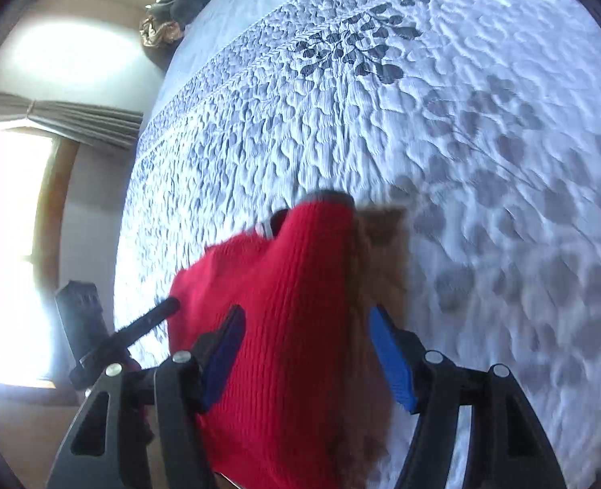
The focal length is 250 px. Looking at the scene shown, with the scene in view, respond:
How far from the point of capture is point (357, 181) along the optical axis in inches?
7.25

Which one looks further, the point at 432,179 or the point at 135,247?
the point at 135,247

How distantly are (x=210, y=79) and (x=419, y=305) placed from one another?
53.8cm

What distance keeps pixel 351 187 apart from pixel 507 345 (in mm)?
160

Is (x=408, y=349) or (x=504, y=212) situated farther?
(x=504, y=212)

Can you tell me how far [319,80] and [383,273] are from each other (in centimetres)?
21.2

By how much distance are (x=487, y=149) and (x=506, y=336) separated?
0.386ft

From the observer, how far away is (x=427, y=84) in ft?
0.48

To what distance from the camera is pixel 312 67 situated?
9.27 inches

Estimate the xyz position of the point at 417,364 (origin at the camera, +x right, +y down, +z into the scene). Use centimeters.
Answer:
(4.0, 4.1, 7.0)

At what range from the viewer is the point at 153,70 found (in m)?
1.15

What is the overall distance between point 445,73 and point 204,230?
12.90 inches

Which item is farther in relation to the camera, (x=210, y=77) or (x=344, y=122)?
(x=210, y=77)

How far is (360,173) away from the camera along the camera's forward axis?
184 millimetres

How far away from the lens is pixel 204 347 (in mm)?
85

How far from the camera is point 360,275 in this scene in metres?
0.17

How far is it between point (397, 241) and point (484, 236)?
0.06m

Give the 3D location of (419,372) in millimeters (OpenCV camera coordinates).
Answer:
(40, 43, 68)

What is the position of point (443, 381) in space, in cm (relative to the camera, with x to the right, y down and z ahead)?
(4.4, 4.3, 5.9)

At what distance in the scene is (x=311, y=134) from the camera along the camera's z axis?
22.3cm

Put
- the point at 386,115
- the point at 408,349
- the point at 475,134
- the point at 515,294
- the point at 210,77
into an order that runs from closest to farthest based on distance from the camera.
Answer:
the point at 408,349 < the point at 515,294 < the point at 475,134 < the point at 386,115 < the point at 210,77

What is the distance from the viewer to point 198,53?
52.1cm

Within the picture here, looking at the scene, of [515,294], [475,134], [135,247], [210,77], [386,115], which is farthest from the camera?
[135,247]
